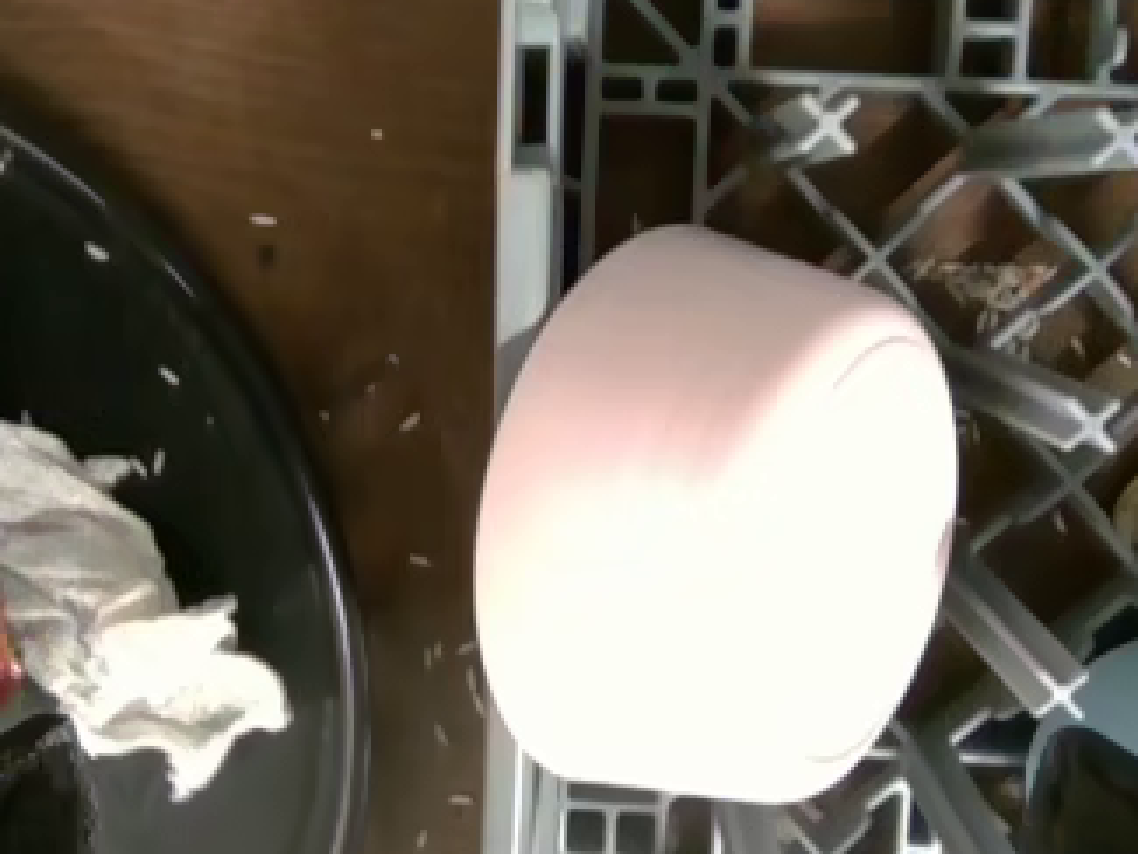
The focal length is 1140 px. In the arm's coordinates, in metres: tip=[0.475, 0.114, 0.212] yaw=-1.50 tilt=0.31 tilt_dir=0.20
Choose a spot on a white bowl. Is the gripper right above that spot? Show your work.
White bowl: pixel (719, 484)
Where the gripper would land: (571, 504)
Offset right in the picture ~ 0.024 m
Offset up in the picture ~ 0.004 m
Picture right, in the arm's axes = (cos(yaw), sin(yaw)) = (cos(-1.50), sin(-1.50)) = (0.071, -0.997)
Picture up, in the arm's axes = (-sin(yaw), cos(yaw)) = (0.997, 0.071)
Move = offset right * picture right + offset up * picture up = 0.024 * (0.071, -0.997) + 0.004 * (0.997, 0.071) = (0.006, -0.024) m
Goal = tip + move = (0.475, 0.114) + (0.006, -0.024) = (0.481, 0.090) m
Length of the move = sqrt(0.006**2 + (-0.024)**2) = 0.025 m
Lined up (within 0.02 m)? 0.025 >= 0.02, so no
